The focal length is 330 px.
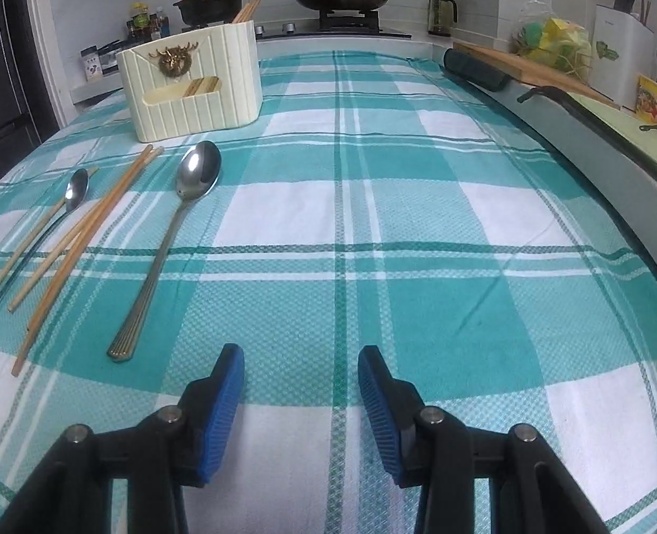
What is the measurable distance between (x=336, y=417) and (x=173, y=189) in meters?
0.224

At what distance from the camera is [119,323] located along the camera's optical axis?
0.148 m

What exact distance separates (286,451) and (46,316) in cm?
17.0

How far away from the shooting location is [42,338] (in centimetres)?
13.5

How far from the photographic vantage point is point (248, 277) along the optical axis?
17.4 cm

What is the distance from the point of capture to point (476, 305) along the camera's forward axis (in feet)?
0.515

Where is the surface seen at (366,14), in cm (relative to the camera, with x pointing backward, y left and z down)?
(-76.2, -13.5, -76.0)

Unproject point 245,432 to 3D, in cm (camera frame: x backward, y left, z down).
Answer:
(-11.2, 3.1, 6.5)

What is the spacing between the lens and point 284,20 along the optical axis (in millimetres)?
1014

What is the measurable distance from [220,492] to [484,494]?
100 millimetres

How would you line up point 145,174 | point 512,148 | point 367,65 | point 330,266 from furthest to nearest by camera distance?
point 367,65
point 512,148
point 145,174
point 330,266

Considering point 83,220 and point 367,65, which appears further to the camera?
point 367,65

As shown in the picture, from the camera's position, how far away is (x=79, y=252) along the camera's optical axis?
0.606ft

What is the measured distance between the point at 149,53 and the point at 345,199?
0.274m

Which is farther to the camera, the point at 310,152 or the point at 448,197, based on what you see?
the point at 310,152

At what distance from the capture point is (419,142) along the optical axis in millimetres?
298

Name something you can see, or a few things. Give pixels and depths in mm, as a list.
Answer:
- cutting board (531,69): 345 mm
- spoons (56,222): 224 mm

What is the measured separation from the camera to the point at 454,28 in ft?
2.907
